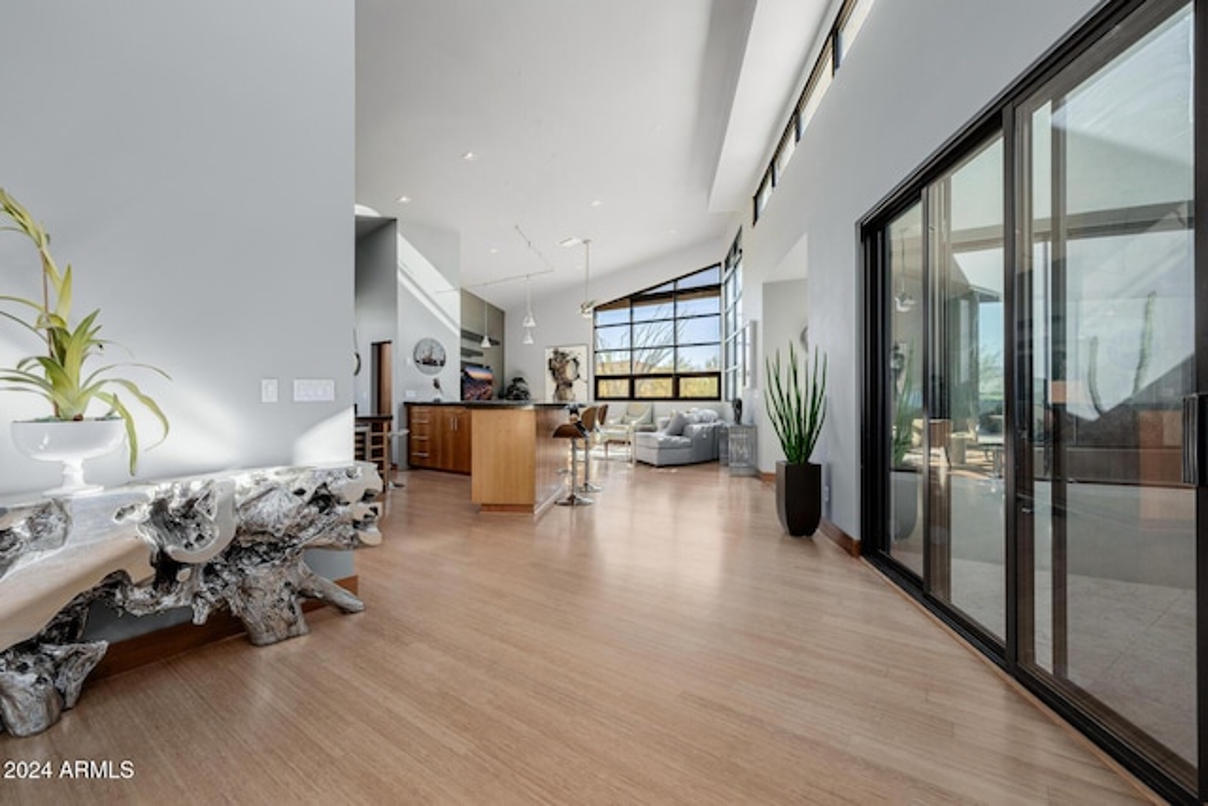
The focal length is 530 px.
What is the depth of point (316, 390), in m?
2.604
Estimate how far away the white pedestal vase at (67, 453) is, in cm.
172.3
